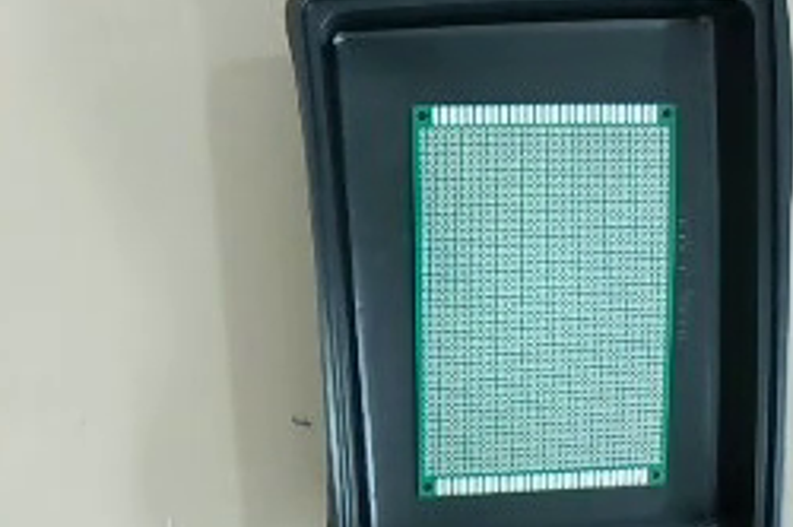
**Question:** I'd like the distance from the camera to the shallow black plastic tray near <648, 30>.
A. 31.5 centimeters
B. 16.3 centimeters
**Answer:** A

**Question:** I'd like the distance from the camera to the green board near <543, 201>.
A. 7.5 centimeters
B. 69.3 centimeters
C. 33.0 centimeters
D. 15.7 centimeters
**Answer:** C

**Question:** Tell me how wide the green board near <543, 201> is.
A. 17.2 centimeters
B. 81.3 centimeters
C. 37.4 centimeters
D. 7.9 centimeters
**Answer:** D

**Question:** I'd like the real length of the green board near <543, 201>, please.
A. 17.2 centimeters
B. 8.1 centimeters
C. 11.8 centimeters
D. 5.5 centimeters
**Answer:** C

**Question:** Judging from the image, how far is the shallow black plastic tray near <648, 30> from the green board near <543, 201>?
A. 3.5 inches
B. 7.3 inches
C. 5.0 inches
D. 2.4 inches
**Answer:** D

